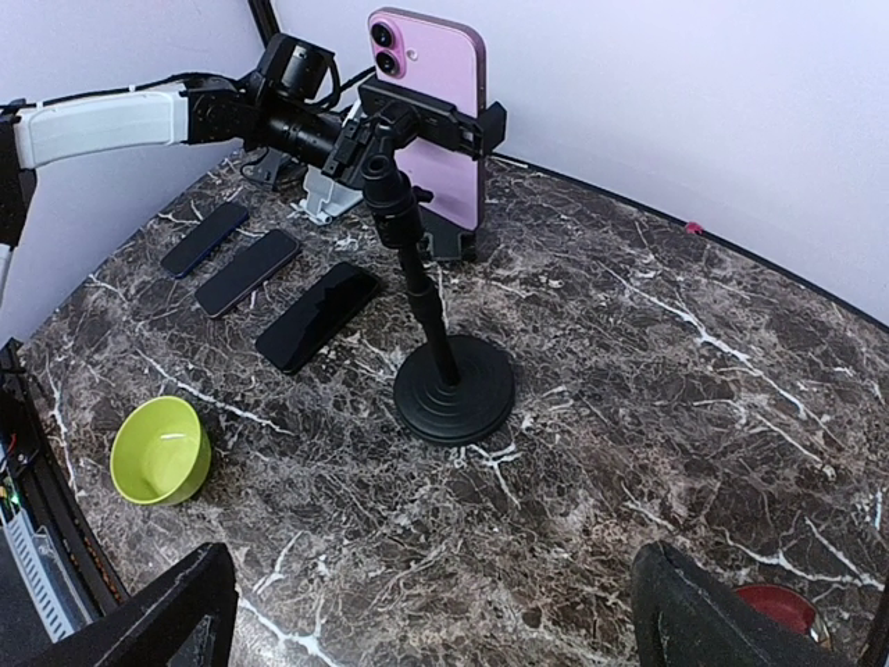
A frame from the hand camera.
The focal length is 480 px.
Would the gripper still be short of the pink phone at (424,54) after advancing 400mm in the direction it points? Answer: no
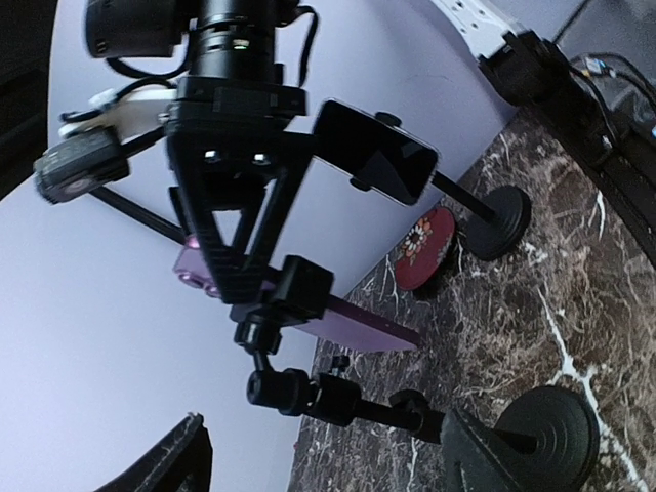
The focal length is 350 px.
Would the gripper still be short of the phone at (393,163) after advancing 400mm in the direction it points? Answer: no
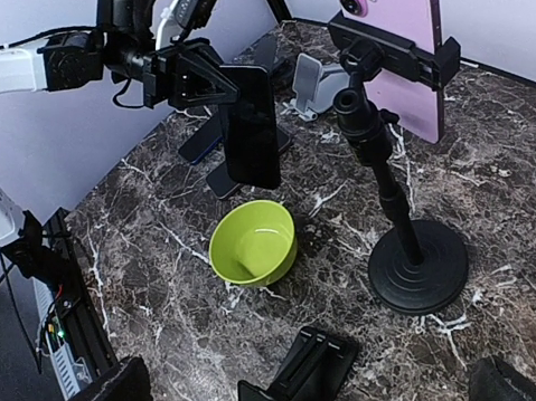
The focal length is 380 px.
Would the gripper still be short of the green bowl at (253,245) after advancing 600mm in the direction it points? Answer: no
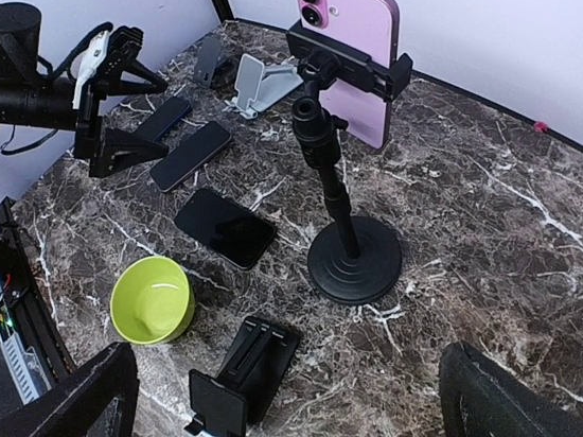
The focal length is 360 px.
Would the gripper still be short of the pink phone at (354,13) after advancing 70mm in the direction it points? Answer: yes
